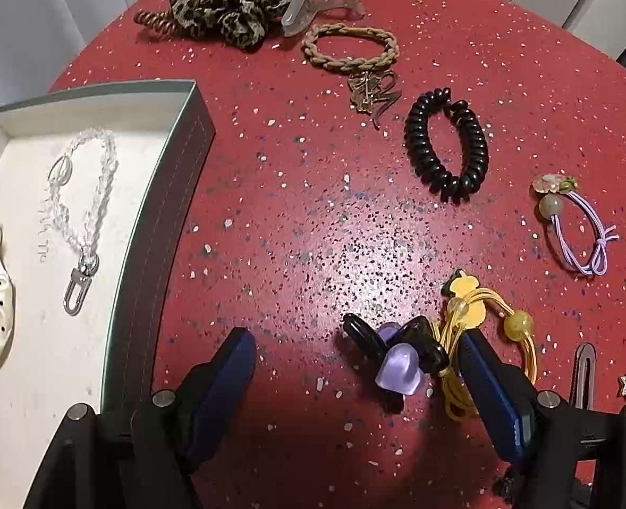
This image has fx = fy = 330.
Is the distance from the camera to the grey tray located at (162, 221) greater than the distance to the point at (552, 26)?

No.

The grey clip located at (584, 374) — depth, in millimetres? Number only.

112

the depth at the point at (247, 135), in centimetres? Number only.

15.5

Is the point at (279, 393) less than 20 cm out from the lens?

Yes.

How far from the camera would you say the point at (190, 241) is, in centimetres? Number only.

13.8

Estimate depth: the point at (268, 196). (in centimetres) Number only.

14.4

